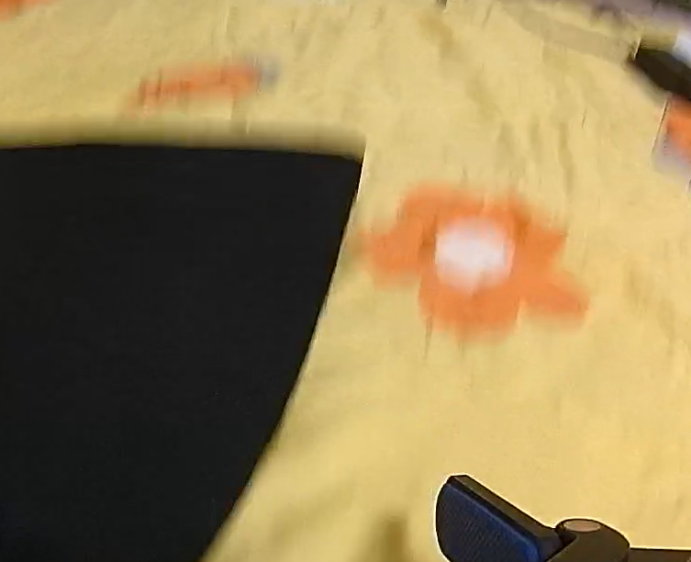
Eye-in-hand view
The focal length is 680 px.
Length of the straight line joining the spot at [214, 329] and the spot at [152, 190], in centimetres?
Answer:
7.5
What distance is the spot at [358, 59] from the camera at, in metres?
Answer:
0.441
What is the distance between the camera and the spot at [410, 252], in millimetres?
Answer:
277
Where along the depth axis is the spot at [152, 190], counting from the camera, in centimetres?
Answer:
25.8
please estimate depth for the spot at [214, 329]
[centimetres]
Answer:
21.4
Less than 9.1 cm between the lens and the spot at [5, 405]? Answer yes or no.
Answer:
No
